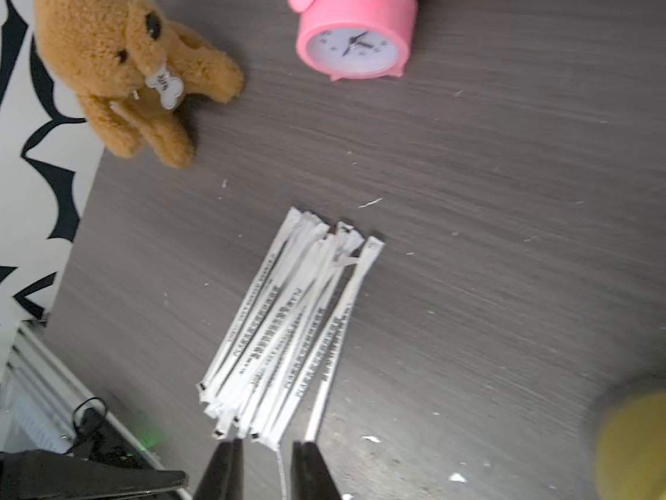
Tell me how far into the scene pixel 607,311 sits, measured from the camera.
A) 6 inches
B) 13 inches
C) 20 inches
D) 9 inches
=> B
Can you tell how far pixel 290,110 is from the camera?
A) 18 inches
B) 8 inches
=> A
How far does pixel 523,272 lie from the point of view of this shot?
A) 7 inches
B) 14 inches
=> B
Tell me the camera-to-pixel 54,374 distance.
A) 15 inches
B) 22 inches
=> B
